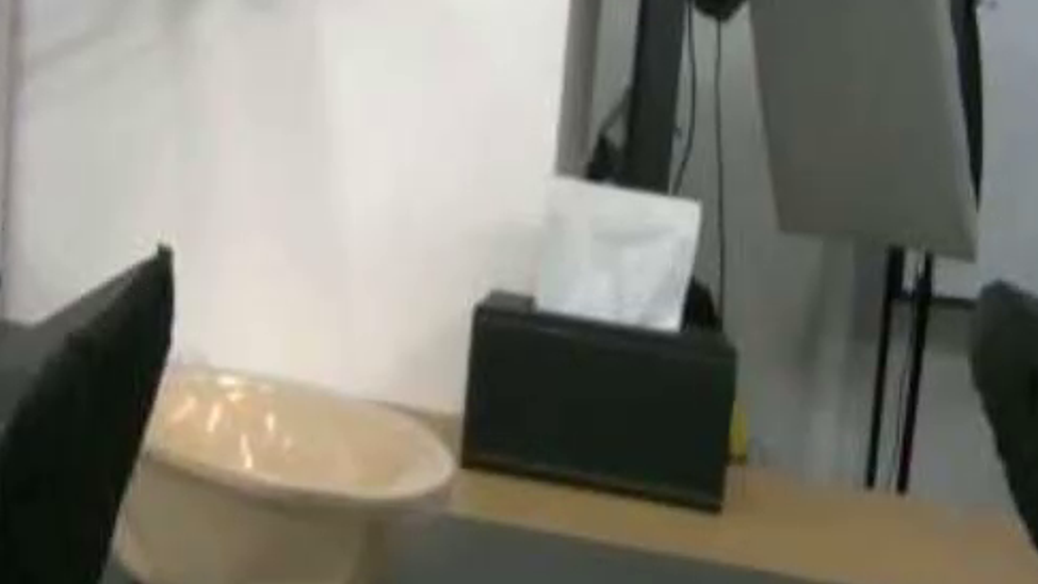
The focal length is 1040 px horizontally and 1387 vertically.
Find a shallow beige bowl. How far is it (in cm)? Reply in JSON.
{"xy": [273, 489], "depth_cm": 43.6}
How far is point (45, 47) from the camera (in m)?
1.004
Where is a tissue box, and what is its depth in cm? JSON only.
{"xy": [587, 403], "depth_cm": 78.1}
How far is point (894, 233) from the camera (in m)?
2.001
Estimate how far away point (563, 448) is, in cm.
78.4
